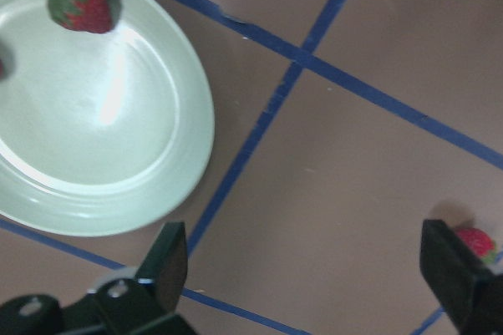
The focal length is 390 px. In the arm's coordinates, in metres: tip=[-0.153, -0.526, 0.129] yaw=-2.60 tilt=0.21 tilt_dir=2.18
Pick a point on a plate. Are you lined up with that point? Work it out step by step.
Plate: pixel (106, 114)
Going straight down, the gripper lands at: (291, 115)
Gap right in the picture: about -0.127 m
Gap up in the picture: about 0.006 m
Picture right, in the arm's axes = (cos(yaw), sin(yaw)) = (cos(-2.60), sin(-2.60)) = (-0.857, -0.516)
Picture up, in the arm's axes = (-sin(yaw), cos(yaw)) = (0.516, -0.857)
Move = gap right * picture right + gap up * picture up = -0.127 * (-0.857, -0.516) + 0.006 * (0.516, -0.857) = (0.112, 0.060) m
Goal = tip + move = (-0.153, -0.526) + (0.112, 0.060) = (-0.041, -0.466) m
Length of the move = sqrt(0.112^2 + 0.060^2) = 0.127 m
Lined up (within 0.02 m)? 0.127 >= 0.02, so no
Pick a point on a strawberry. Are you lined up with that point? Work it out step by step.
Strawberry: pixel (78, 7)
Going straight down, the gripper lands at: (291, 115)
Gap right in the picture: about -0.117 m
Gap up in the picture: about 0.079 m
Picture right, in the arm's axes = (cos(yaw), sin(yaw)) = (cos(-2.60), sin(-2.60)) = (-0.857, -0.516)
Picture up, in the arm's axes = (-sin(yaw), cos(yaw)) = (0.516, -0.857)
Move = gap right * picture right + gap up * picture up = -0.117 * (-0.857, -0.516) + 0.079 * (0.516, -0.857) = (0.141, -0.007) m
Goal = tip + move = (-0.153, -0.526) + (0.141, -0.007) = (-0.012, -0.533) m
Length of the move = sqrt(0.141^2 + (-0.007)^2) = 0.141 m
Lined up (within 0.02 m)? 0.141 >= 0.02, so no
